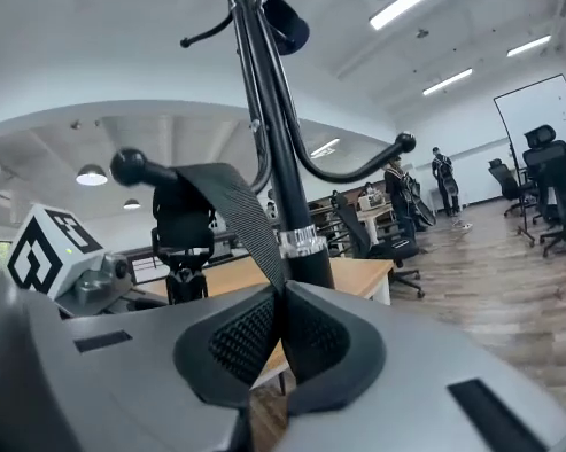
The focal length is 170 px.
**Question:** Check whether the spot at pixel 313,119 lies at a greater depth than the spot at pixel 392,86.
**Answer:** no

**Question:** In terms of distance from the camera, does the spot at pixel 362,88 exceed the spot at pixel 254,118?
**Answer:** yes

**Question:** How far away does the spot at pixel 237,68 sit from the point where this was shot?
**Answer:** 1.5 m

**Question:** What's the range from the camera to the spot at pixel 419,99?
**Answer:** 3.2 m

**Question:** How far back from the lens is the spot at pixel 302,75?
**Answer:** 2.0 m

